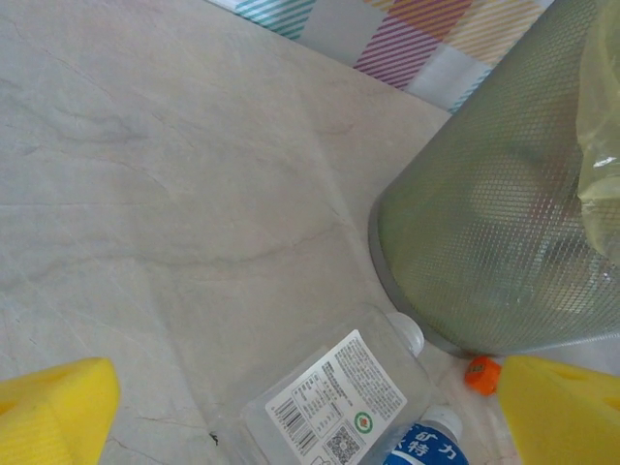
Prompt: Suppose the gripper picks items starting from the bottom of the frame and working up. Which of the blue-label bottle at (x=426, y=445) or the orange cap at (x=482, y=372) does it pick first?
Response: the blue-label bottle

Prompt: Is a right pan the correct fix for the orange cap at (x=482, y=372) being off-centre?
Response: yes

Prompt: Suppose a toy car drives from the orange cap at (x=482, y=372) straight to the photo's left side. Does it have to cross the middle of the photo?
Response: yes

